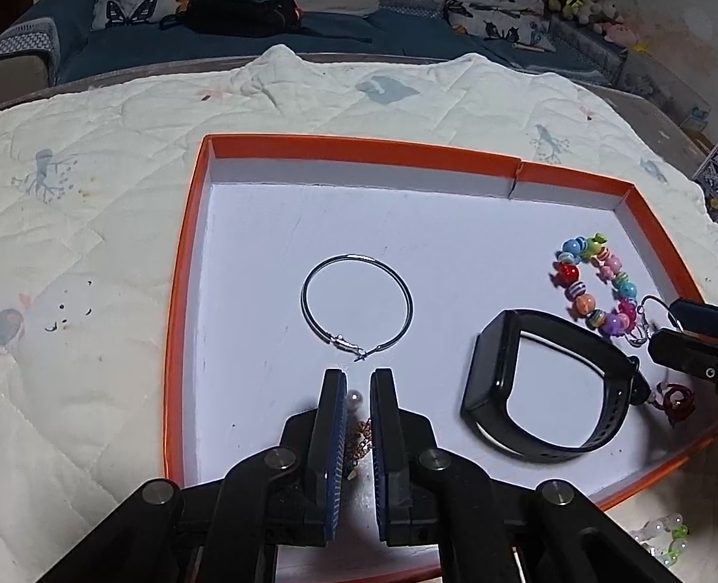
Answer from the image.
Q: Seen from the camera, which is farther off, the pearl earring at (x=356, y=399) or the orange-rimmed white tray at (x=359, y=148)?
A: Between the pearl earring at (x=356, y=399) and the orange-rimmed white tray at (x=359, y=148), the object deeper in the scene is the orange-rimmed white tray.
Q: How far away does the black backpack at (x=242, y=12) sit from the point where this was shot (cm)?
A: The depth of the black backpack at (x=242, y=12) is 101.5 cm.
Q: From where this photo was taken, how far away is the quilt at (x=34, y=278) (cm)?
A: The distance from the camera to the quilt at (x=34, y=278) is 14.8 cm.
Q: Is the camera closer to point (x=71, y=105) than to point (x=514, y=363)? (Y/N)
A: N
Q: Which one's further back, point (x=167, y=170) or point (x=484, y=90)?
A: Given point (x=167, y=170) and point (x=484, y=90), the farther one from the lens is point (x=484, y=90).
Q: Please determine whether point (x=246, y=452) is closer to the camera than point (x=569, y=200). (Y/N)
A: Y
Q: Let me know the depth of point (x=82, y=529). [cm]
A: From the lens, point (x=82, y=529) is about 9.9 cm away.
